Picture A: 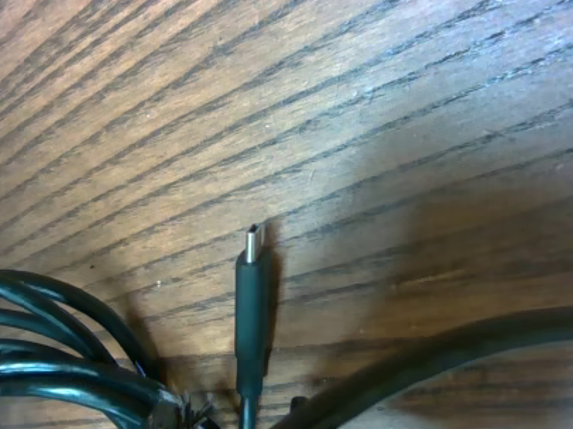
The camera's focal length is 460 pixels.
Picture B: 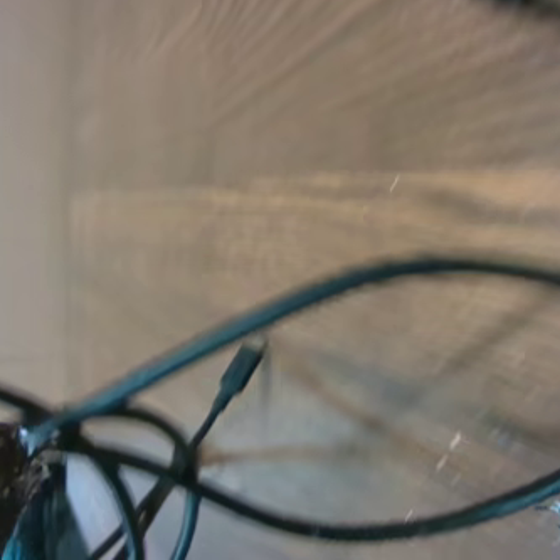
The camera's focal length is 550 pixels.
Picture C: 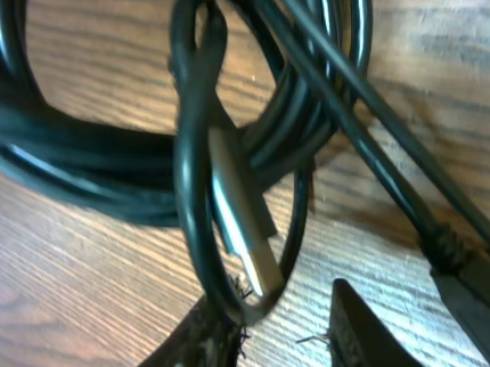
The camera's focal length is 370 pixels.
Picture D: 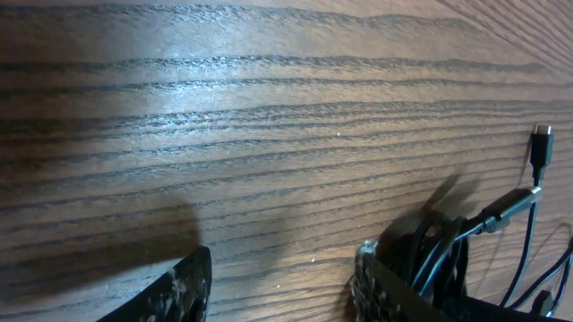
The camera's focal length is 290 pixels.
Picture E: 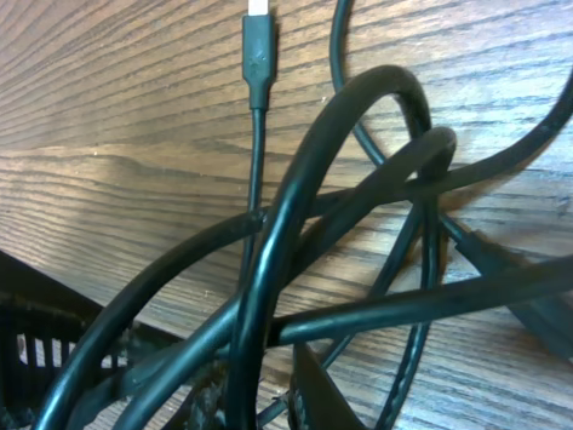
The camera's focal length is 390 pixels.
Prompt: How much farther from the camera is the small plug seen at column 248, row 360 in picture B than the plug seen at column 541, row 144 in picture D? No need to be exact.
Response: 7 centimeters

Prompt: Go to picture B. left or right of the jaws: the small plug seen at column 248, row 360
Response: left

